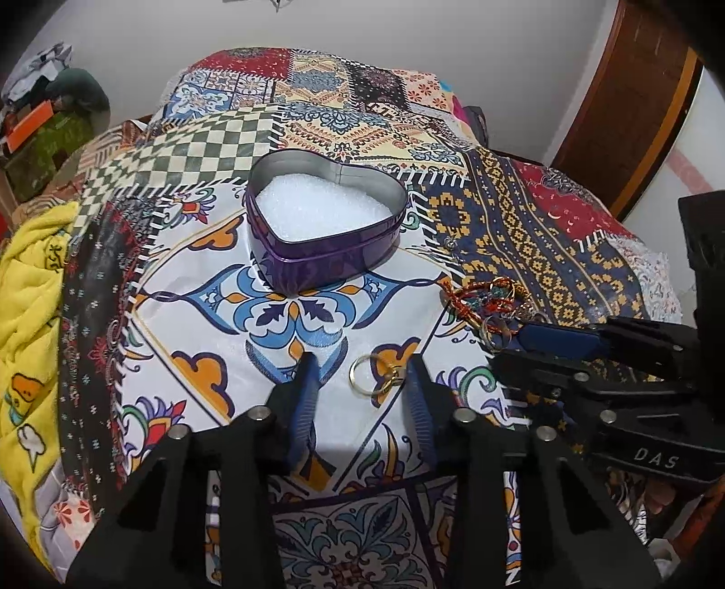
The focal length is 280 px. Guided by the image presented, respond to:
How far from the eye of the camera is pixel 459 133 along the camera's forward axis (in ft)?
1.804

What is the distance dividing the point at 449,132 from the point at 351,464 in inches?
25.44

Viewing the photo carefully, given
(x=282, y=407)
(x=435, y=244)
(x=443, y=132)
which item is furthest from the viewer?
(x=443, y=132)

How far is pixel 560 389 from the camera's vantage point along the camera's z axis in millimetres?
92

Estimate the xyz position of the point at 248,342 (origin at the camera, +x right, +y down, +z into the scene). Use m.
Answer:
(-0.052, 0.023, 0.117)

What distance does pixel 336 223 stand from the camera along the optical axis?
0.495ft

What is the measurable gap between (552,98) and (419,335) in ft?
7.061

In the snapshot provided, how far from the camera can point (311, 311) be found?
0.450 ft

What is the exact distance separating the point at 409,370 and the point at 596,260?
210mm

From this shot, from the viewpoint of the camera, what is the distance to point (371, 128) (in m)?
0.231

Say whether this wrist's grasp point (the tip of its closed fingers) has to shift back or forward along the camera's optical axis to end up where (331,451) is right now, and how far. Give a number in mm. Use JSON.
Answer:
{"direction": "back", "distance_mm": 39}

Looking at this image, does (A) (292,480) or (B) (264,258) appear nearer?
(A) (292,480)

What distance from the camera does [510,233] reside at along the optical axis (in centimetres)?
22.6

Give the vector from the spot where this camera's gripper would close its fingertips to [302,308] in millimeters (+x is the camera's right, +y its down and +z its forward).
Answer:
(-31, -27, 7)

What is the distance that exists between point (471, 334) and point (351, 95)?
0.569 metres

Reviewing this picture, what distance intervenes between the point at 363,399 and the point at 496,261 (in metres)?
0.147

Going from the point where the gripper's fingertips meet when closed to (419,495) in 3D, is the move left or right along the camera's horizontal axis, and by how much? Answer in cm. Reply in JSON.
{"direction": "right", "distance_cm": 2.2}

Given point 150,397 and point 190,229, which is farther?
point 190,229

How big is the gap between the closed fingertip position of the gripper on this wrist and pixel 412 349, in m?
0.026

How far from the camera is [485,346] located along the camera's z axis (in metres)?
0.141

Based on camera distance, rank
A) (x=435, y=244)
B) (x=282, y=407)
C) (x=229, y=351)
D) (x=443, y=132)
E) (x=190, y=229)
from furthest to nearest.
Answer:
(x=443, y=132)
(x=435, y=244)
(x=190, y=229)
(x=229, y=351)
(x=282, y=407)

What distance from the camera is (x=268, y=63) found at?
455 mm

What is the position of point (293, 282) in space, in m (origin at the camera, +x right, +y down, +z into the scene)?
(-0.035, -0.005, 0.135)

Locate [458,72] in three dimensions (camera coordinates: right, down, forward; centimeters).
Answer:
(52.4, -121.7, 111.7)

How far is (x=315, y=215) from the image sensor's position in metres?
0.152

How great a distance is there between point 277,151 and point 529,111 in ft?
6.614

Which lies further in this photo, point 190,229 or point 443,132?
point 443,132
